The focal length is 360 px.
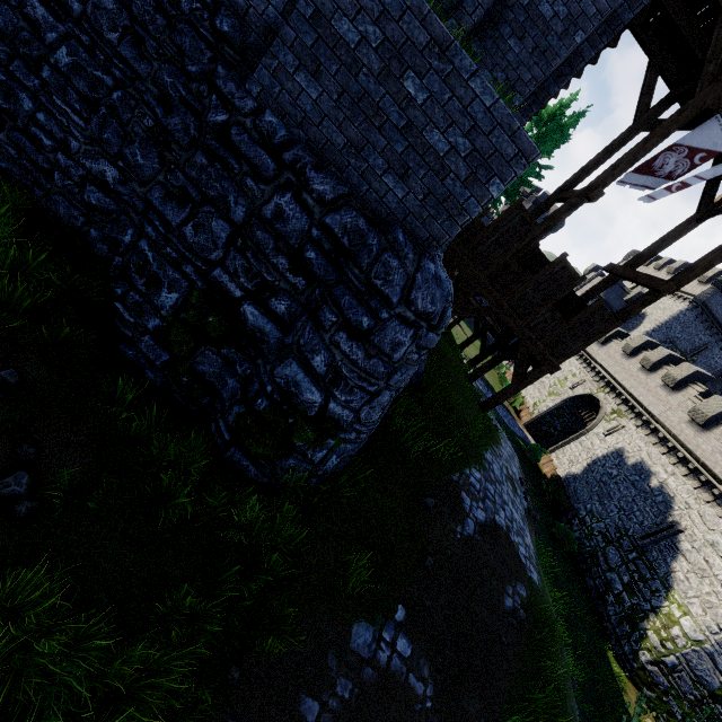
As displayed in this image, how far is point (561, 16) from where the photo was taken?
754 centimetres

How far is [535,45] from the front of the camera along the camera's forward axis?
25.6 ft

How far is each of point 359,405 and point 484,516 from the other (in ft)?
17.0

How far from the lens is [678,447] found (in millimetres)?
21391

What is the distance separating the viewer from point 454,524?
311 inches

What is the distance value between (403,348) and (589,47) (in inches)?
383

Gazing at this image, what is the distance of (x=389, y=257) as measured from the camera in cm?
517

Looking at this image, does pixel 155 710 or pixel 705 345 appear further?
pixel 705 345

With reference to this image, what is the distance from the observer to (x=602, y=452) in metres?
25.5

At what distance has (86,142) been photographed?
17.4 ft

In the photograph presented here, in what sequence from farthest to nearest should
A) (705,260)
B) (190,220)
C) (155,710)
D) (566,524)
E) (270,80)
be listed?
(566,524)
(705,260)
(190,220)
(270,80)
(155,710)

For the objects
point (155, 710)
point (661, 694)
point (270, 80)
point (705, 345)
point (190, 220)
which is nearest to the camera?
point (155, 710)

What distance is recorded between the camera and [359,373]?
18.1 feet

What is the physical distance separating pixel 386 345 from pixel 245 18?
475 centimetres

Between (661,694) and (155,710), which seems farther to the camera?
(661,694)

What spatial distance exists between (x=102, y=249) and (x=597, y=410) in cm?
3411

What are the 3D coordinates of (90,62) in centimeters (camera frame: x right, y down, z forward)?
(-376, -415, 502)

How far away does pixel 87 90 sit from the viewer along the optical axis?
201 inches

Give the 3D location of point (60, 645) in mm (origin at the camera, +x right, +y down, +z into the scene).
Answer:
(-3043, 2883, 3654)

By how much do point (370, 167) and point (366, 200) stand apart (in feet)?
1.40

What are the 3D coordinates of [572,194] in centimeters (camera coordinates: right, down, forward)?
(667, -525, 1138)

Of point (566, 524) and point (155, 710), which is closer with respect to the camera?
point (155, 710)

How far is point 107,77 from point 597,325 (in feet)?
43.1
